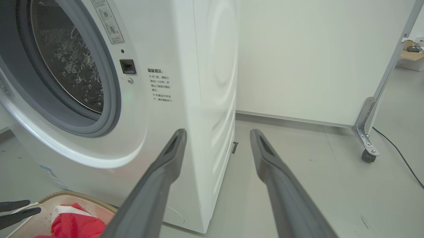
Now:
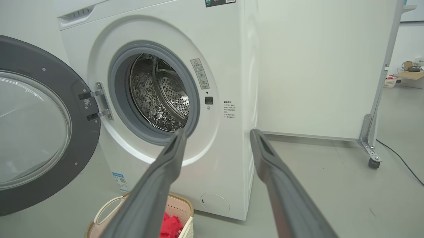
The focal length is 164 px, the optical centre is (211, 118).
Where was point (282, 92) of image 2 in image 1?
[270, 65]
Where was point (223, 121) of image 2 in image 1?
[154, 106]
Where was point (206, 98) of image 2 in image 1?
[122, 61]
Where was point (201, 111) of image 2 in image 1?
[121, 87]
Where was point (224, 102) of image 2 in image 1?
[149, 71]
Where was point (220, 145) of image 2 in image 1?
[156, 144]
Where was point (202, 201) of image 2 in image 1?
hidden
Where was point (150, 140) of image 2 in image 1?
[66, 128]
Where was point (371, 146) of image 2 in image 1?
[367, 134]
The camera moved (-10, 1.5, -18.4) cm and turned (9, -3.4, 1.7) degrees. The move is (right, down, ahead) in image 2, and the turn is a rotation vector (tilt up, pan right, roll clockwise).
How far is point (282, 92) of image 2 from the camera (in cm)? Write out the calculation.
Match in image 1: (270, 65)
Lens distortion: small
With the camera's turn undone = (270, 65) rotated by (-9, 3.4, -1.7) degrees = (278, 90)
Parallax in x = 278 - 282 = -4 px, too small to triangulate
Depth by eye: about 91.7 cm
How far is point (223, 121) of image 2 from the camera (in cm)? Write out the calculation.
Match in image 1: (154, 106)
Lens distortion: small
With the camera's turn undone = (154, 106) rotated by (-9, 3.4, -1.7) degrees = (165, 133)
Parallax in x = 165 - 223 = -58 px
Pixels from centre = 165 - 211 = -46 px
Depth = (focal length * move right - pixels from centre * move ahead) / parallax = (164 * (-10) - (-46) * (-18.4)) / (-58) = (-1640 - 846.4) / (-58) = -2486.4 / (-58) = 42.9 cm
